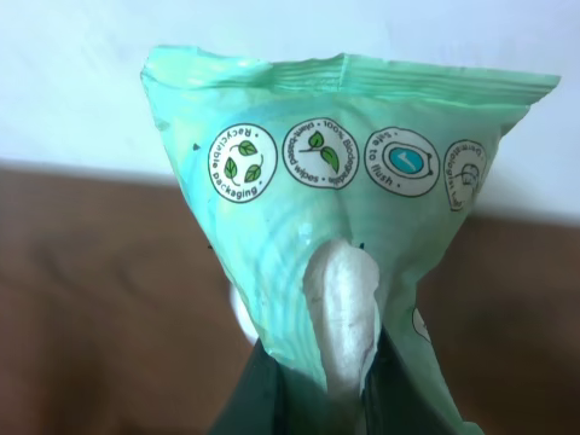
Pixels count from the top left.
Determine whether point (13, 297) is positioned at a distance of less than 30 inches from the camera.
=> yes
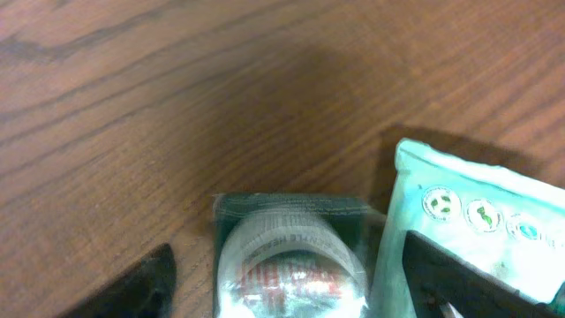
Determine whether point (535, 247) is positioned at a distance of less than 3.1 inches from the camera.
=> no
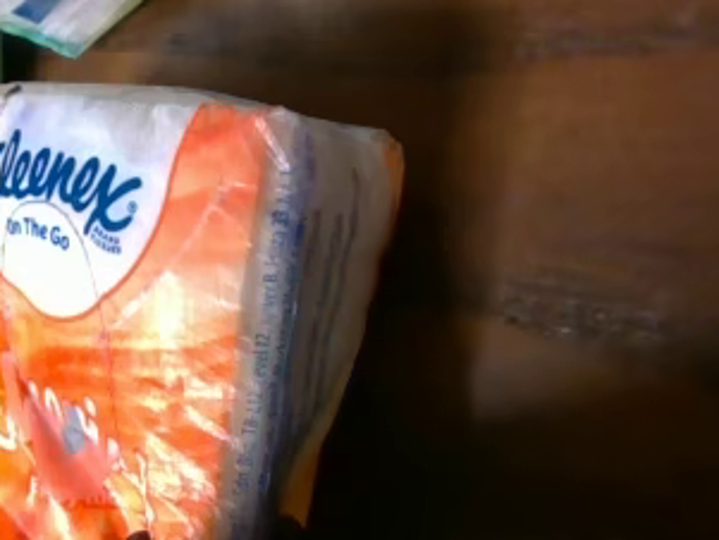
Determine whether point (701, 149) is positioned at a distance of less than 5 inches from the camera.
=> yes
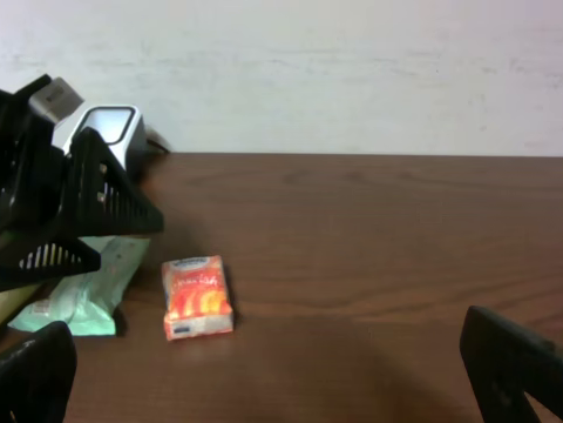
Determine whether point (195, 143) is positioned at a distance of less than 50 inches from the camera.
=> yes
